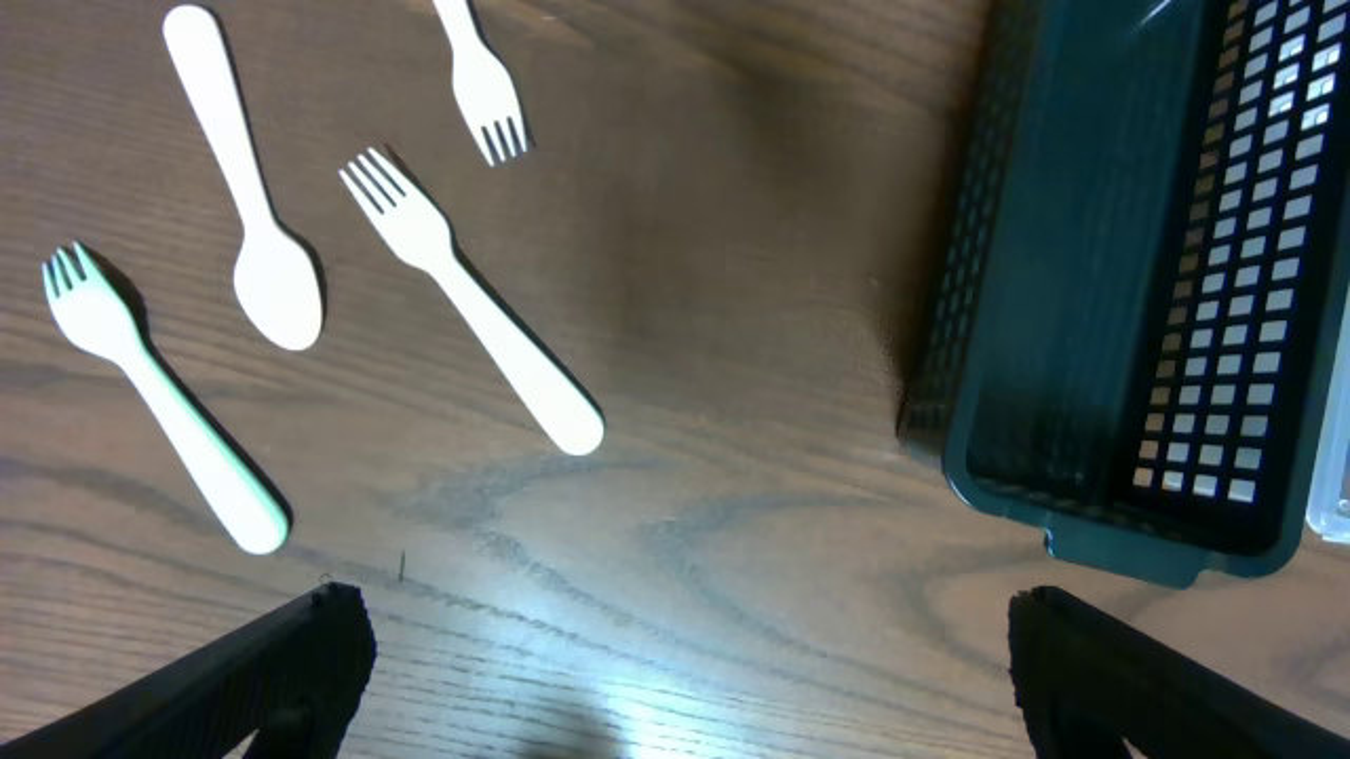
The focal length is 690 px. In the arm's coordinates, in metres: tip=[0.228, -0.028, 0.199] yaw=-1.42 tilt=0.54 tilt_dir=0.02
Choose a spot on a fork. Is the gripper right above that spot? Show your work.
Fork: pixel (91, 313)
Spot straight below the gripper: (640, 491)
Gap right in the image ≈ -0.235 m
Gap up in the image ≈ 0.074 m
Image right, in the arm's axes = (cos(yaw), sin(yaw)) = (cos(-1.42), sin(-1.42)) = (0.150, -0.989)
Image up, in the arm's axes = (-sin(yaw), cos(yaw)) = (0.989, 0.150)
Move = gap right × image right + gap up × image up = -0.235 × (0.150, -0.989) + 0.074 × (0.989, 0.150) = (0.038, 0.244) m
Goal = tip + move = (0.228, -0.028) + (0.038, 0.244) = (0.266, 0.216) m
Distance to move = √(0.038² + 0.244²) = 0.247 m
Lined up (within 0.02 m)? 0.247 ≥ 0.02, so no
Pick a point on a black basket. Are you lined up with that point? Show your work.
Black basket: pixel (1123, 378)
Spot straight below the gripper: (640, 491)
Gap right in the image ≈ 0.223 m
Gap up in the image ≈ 0.053 m
Image right, in the arm's axes = (cos(yaw), sin(yaw)) = (cos(-1.42), sin(-1.42)) = (0.150, -0.989)
Image up, in the arm's axes = (-sin(yaw), cos(yaw)) = (0.989, 0.150)
Move = gap right × image right + gap up × image up = 0.223 × (0.150, -0.989) + 0.053 × (0.989, 0.150) = (0.086, -0.213) m
Goal = tip + move = (0.228, -0.028) + (0.086, -0.213) = (0.314, -0.241) m
Distance to move = √(0.086² + (-0.213)²) = 0.230 m
Lined up (within 0.02 m)? 0.230 ≥ 0.02, so no
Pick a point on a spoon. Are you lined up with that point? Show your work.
Spoon: pixel (275, 266)
Spot straight below the gripper: (640, 491)
Gap right in the image ≈ -0.161 m
Gap up in the image ≈ 0.096 m
Image right, in the arm's axes = (cos(yaw), sin(yaw)) = (cos(-1.42), sin(-1.42)) = (0.150, -0.989)
Image up, in the arm's axes = (-sin(yaw), cos(yaw)) = (0.989, 0.150)
Move = gap right × image right + gap up × image up = -0.161 × (0.150, -0.989) + 0.096 × (0.989, 0.150) = (0.071, 0.174) m
Goal = tip + move = (0.228, -0.028) + (0.071, 0.174) = (0.299, 0.146) m
Distance to move = √(0.071² + 0.174²) = 0.188 m
Lined up (within 0.02 m)? 0.188 ≥ 0.02, so no
